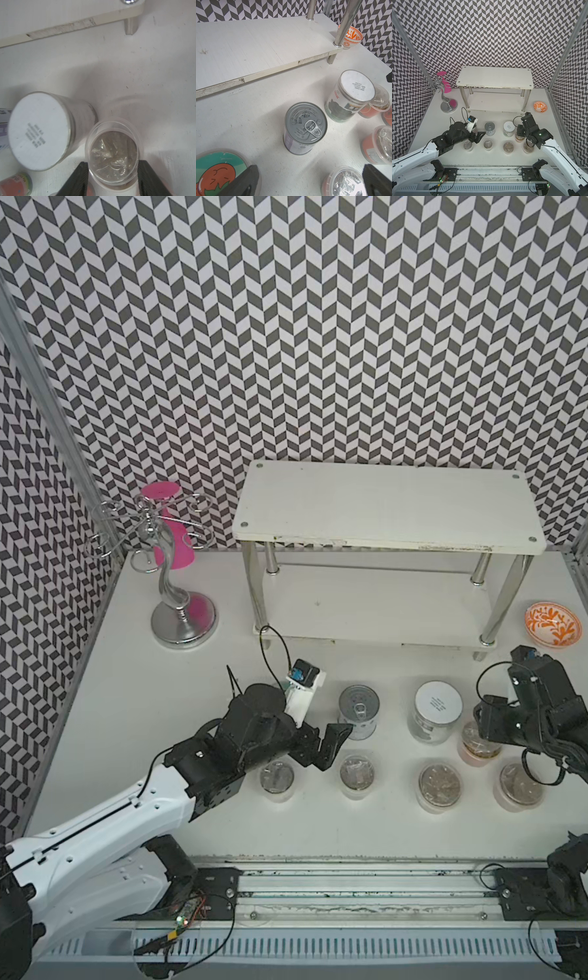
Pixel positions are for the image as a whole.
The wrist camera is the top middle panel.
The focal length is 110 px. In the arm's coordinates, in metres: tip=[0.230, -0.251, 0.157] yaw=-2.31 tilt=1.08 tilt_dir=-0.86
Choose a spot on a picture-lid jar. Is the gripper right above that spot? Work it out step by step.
Picture-lid jar: at (207, 169)
Spot straight below the gripper: (288, 175)
Gap right in the image ≈ -0.100 m
Gap up in the image ≈ 0.002 m
Image right, in the arm's axes = (cos(yaw), sin(yaw)) = (cos(-2.31), sin(-2.31)) = (-0.674, -0.739)
Image up, in the arm's axes = (-sin(yaw), cos(yaw)) = (0.739, -0.674)
Move = gap right × image right + gap up × image up = -0.100 × (-0.674, -0.739) + 0.002 × (0.739, -0.674) = (0.069, 0.073) m
Goal = tip + move = (0.230, -0.251) + (0.069, 0.073) = (0.299, -0.178) m
Distance to move = √(0.069² + 0.073²) = 0.100 m
Lined up (within 0.02 m)? 0.100 ≥ 0.02, so no
